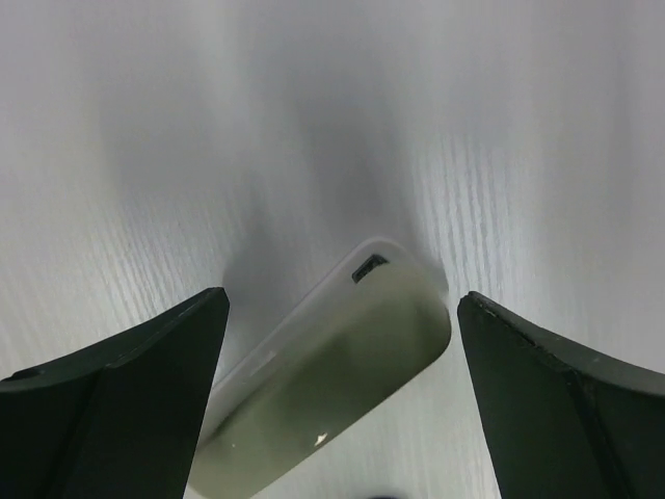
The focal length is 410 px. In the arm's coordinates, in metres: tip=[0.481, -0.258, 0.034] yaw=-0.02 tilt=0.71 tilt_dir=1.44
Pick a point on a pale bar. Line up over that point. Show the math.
Pale bar: at (333, 385)
Where the gripper would land: (340, 302)
Error right in the picture ~ -0.005 m
Error up in the picture ~ -0.014 m
Picture right, in the arm's axes = (cos(yaw), sin(yaw)) = (cos(-0.02), sin(-0.02)) = (1.000, -0.020)
Picture up, in the arm's axes = (-sin(yaw), cos(yaw)) = (0.020, 1.000)
Move = error right * picture right + error up * picture up = -0.005 * (1.000, -0.020) + (-0.014) * (0.020, 1.000) = (-0.005, -0.014) m
Target = tip + move = (0.481, -0.258) + (-0.005, -0.014) = (0.476, -0.272) m
Distance to move = sqrt((-0.005)**2 + (-0.014)**2) = 0.015 m
Lined up before moving (within 0.02 m)? 0.015 < 0.02, so yes
